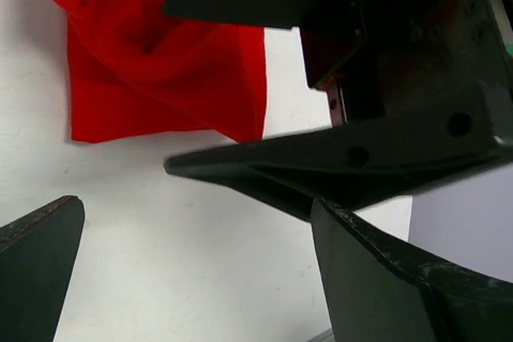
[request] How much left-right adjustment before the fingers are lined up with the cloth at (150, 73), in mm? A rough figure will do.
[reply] left by 35 millimeters
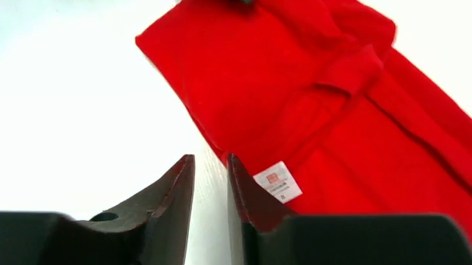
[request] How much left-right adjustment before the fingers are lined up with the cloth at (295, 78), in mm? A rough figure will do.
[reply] right by 65 millimeters
